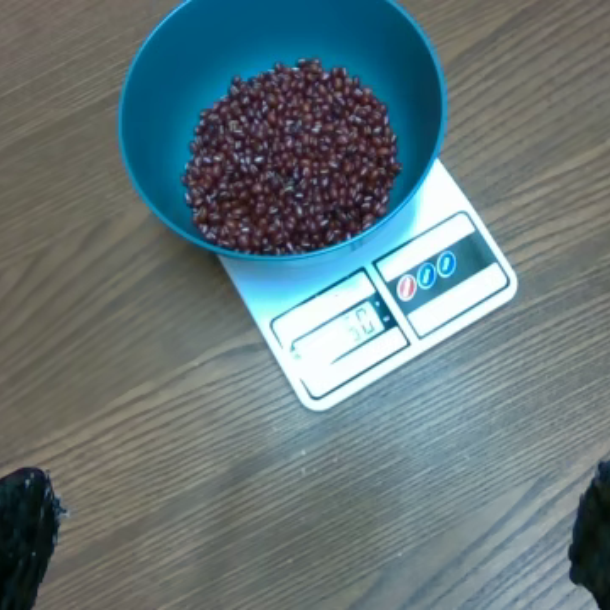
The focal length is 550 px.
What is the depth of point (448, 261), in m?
0.339
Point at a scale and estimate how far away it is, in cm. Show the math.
Position in the image: (353, 310)
Opposite edges: (264, 339), (477, 216)
Size in pixels = √((477 − 264)² + (339 − 216)²) = 246 px
True size ≈ 15.2 cm
Distance from the camera = focal length × true size / size in pixels = 550 × 15.2 / 246 = 34.0 cm
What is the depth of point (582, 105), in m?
0.380
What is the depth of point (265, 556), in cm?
32.2
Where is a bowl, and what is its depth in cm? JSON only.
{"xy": [222, 39], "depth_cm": 32.3}
